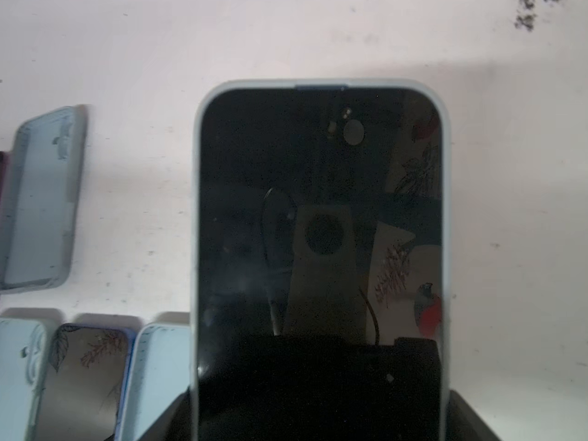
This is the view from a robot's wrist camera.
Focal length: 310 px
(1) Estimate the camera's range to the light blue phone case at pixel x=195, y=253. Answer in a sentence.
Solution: Along the camera's viewing axis, the light blue phone case at pixel x=195, y=253 is 9.1 cm out.
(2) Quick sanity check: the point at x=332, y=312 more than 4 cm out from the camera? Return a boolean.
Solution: true
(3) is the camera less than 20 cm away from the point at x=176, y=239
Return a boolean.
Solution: false
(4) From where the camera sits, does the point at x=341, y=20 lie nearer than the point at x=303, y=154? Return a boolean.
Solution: false
